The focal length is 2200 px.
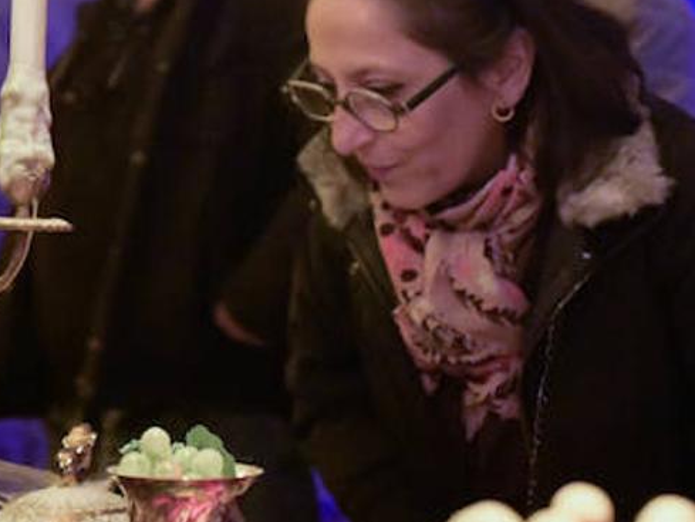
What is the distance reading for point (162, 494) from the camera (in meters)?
1.47

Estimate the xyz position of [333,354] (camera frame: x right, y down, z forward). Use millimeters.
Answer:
(-16, 103, 2423)

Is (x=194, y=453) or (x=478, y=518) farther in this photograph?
(x=194, y=453)

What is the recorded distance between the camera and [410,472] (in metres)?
2.33

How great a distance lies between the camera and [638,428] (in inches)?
84.5

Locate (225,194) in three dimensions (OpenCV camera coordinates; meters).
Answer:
(-0.18, -0.10, 3.32)

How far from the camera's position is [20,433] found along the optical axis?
413 centimetres

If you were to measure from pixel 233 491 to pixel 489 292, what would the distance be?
0.69m

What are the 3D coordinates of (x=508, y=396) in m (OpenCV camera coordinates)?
(0.16, 0.14, 2.21)

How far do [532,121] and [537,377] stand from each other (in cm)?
25

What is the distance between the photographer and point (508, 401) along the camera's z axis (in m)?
2.21

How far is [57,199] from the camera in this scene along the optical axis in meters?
3.48

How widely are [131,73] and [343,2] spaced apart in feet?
4.64

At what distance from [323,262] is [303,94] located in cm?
29

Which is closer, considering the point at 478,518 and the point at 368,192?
the point at 478,518

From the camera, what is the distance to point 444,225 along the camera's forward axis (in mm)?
2167

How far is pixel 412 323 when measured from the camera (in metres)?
2.21

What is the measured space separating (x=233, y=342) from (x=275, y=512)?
0.31 m

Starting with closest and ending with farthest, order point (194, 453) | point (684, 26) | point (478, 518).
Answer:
1. point (478, 518)
2. point (194, 453)
3. point (684, 26)

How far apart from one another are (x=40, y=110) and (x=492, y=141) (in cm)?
89

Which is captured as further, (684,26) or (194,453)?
(684,26)

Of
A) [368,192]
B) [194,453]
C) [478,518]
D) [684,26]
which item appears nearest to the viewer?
[478,518]

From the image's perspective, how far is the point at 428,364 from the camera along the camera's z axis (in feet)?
7.37
